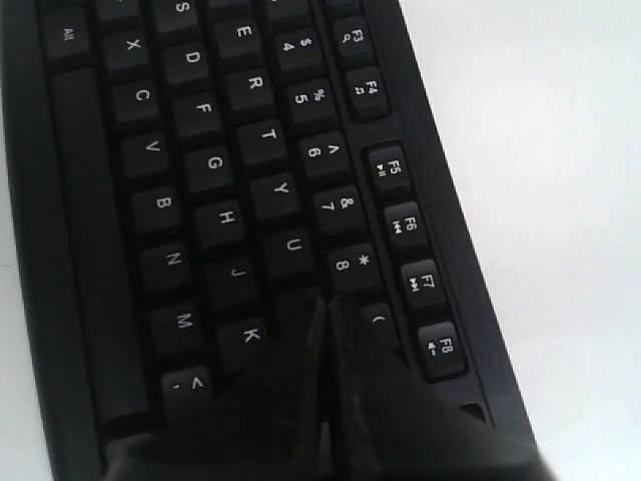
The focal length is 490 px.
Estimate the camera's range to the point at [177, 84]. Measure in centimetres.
about 16.6 centimetres
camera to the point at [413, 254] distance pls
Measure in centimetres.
about 15.4 centimetres
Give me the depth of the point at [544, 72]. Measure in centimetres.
about 18.9 centimetres
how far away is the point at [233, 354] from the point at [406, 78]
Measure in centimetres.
about 10.6 centimetres
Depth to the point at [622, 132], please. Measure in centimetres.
about 18.4 centimetres
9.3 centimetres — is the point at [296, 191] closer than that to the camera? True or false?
false
